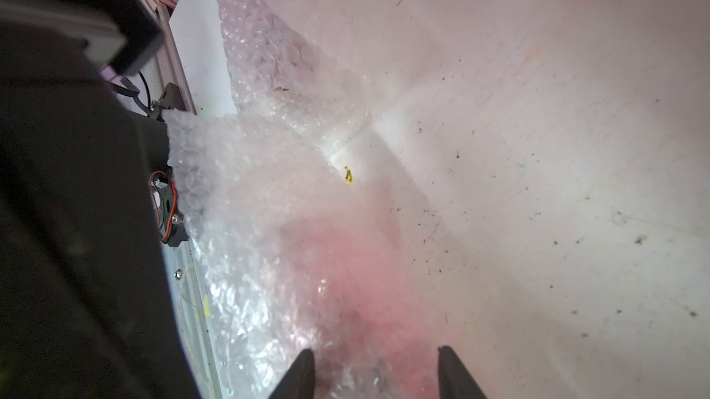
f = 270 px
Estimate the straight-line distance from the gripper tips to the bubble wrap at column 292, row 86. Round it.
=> It measures 14 cm.
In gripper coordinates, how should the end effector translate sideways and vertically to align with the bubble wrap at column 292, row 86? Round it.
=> It's 5 cm left and 8 cm up.
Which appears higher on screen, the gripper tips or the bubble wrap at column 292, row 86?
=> The bubble wrap at column 292, row 86 is higher in the photo.
